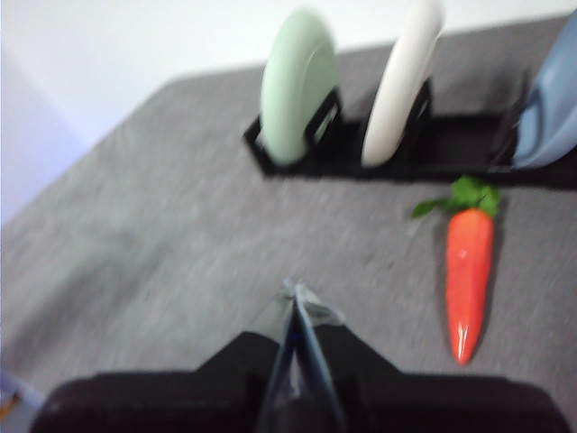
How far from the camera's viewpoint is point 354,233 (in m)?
0.46

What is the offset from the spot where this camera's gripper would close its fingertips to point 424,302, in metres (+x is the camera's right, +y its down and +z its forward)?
(0.116, 0.053, 0.236)

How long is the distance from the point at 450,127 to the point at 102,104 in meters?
1.11

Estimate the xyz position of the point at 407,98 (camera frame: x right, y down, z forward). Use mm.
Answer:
(108, -112, 391)

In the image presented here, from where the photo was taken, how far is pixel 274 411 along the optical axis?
9.0 centimetres

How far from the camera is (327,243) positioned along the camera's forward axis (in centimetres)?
46.1

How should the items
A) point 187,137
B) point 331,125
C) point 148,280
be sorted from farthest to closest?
point 187,137, point 331,125, point 148,280

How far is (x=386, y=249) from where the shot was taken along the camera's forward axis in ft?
1.40

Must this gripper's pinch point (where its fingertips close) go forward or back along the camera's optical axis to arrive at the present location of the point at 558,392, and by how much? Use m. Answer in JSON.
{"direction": "forward", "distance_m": 0.151}

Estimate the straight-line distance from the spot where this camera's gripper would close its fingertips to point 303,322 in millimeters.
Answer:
30

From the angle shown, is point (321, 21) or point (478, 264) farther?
point (321, 21)

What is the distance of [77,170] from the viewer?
861 mm

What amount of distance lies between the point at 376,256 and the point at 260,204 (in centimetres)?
19.7

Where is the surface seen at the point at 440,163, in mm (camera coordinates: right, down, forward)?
(169, -60, 476)

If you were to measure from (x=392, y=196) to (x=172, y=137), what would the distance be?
0.51 meters

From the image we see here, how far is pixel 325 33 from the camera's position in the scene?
484 mm

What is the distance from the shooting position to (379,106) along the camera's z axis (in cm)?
38.5

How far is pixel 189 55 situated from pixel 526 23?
0.73 metres

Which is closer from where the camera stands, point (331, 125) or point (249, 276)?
point (249, 276)

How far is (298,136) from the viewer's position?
1.642 ft

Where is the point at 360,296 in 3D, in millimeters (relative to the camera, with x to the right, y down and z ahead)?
(63, 79, 397)

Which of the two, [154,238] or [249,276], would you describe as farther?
[154,238]

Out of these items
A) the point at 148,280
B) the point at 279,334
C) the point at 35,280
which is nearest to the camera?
the point at 279,334

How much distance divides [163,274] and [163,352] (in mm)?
117

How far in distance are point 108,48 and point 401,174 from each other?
954 millimetres

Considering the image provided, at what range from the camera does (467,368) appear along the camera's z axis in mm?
318

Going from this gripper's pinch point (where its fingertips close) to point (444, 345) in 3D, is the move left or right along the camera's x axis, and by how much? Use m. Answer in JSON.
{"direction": "right", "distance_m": 0.122}
